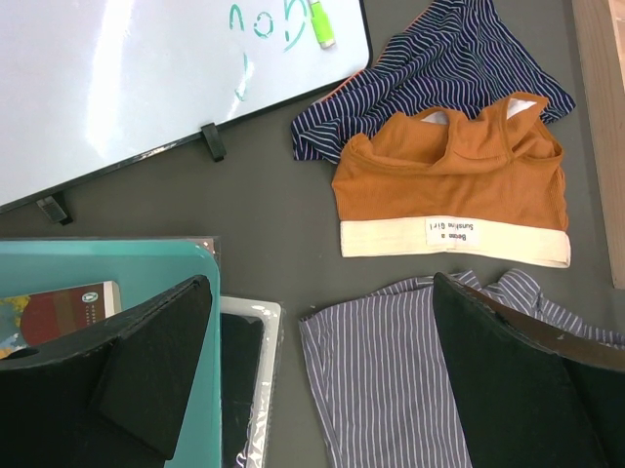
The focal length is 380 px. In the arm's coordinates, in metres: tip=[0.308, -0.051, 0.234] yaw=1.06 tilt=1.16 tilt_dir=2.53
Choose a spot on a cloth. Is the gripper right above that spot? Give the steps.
Cloth: pixel (456, 58)
Spot straight below the gripper: (272, 318)
Offset right in the picture ≈ 0.204 m
Offset up in the picture ≈ 0.302 m
Picture right, in the arm's axes = (cos(yaw), sin(yaw)) = (cos(1.06), sin(1.06)) = (0.489, 0.872)
Picture up, in the arm's axes = (-sin(yaw), cos(yaw)) = (-0.872, 0.489)
Move = offset right × picture right + offset up × picture up = 0.204 × (0.489, 0.872) + 0.302 × (-0.872, 0.489) = (-0.164, 0.326) m
Target = tip + move = (0.308, -0.051) + (-0.164, 0.326) = (0.144, 0.275) m
Distance to move = √((-0.164)² + 0.326²) = 0.365 m
Lined up (within 0.02 m)? 0.365 ≥ 0.02, so no
